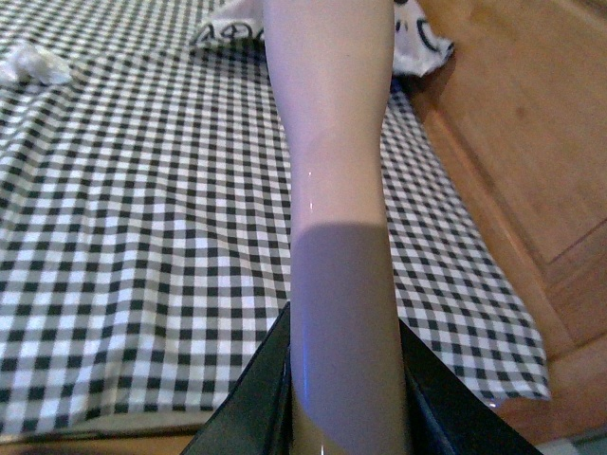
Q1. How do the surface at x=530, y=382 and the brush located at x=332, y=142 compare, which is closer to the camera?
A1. The brush located at x=332, y=142

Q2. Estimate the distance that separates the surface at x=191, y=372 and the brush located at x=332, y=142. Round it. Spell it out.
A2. Twenty-five centimetres

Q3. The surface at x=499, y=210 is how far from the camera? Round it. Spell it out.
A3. Forty-nine centimetres

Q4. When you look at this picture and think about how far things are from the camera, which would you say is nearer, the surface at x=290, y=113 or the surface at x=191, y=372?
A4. The surface at x=290, y=113

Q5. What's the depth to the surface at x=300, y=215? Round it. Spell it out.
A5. Nine centimetres

